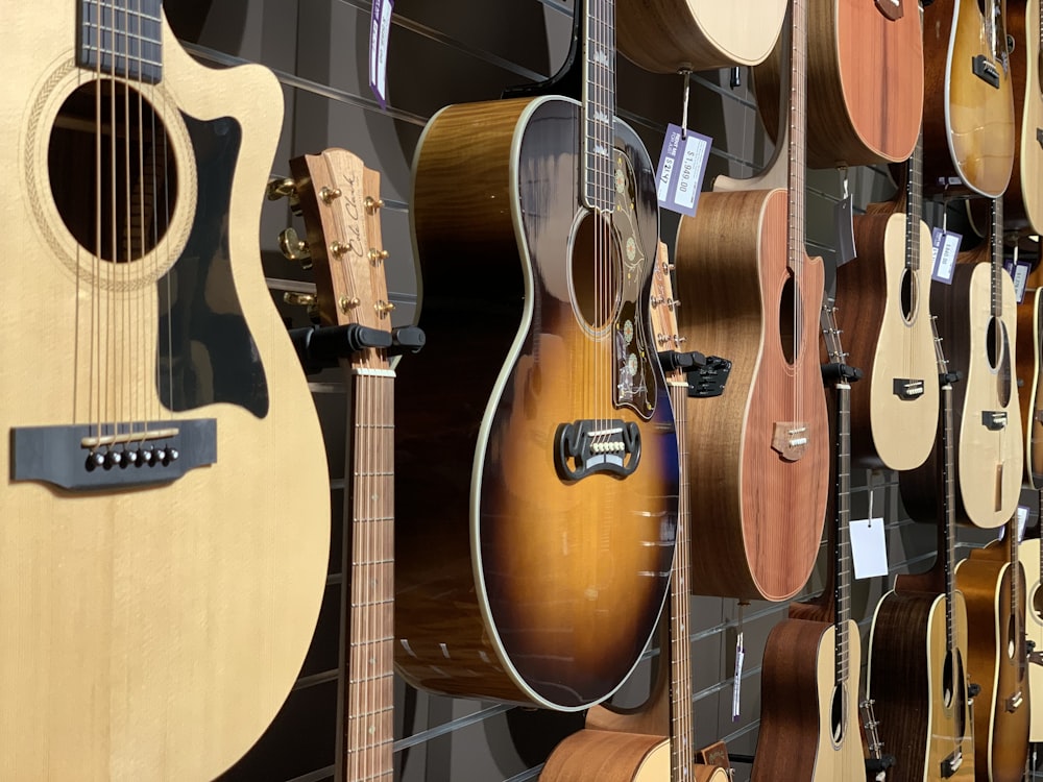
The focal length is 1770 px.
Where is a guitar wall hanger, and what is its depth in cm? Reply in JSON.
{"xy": [349, 343], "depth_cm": 160.5}
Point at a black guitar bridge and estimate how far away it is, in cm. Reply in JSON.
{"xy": [597, 448], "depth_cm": 181.2}
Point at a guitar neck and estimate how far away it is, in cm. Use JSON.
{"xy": [844, 530], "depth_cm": 261.8}
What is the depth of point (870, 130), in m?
2.506
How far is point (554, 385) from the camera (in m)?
1.762
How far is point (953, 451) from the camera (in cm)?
299.5
